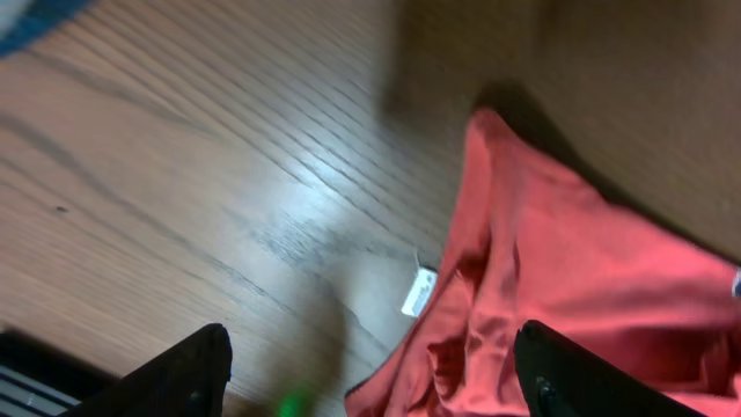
how far do the fingers have to go forward to get to the white tag at column 420, row 291
Tell me briefly.
0.098 m.

Determine if the end effector, advanced 0.056 m along its pointing direction, would still be short of the cloth at column 557, row 260. Write 1 for yes and 0 for no.
1

How far is the white tag at column 420, row 291 laterally from where the fingertips are? Tell me briefly.
Approximately 0.027 m right.

